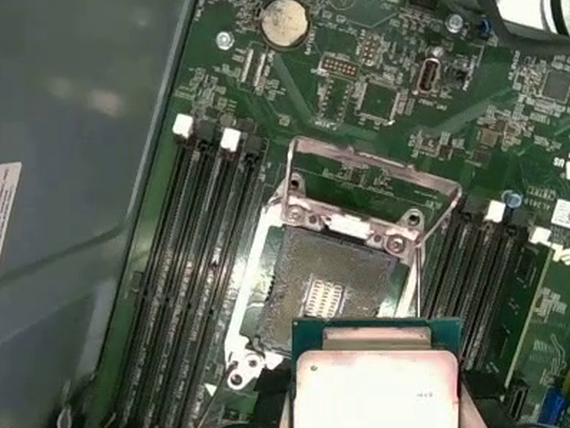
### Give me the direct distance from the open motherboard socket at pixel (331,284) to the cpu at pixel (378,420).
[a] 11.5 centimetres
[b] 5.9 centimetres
[a]

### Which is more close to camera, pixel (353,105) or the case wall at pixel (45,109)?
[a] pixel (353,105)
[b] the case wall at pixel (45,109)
[b]

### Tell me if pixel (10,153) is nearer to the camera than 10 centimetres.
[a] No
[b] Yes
[a]

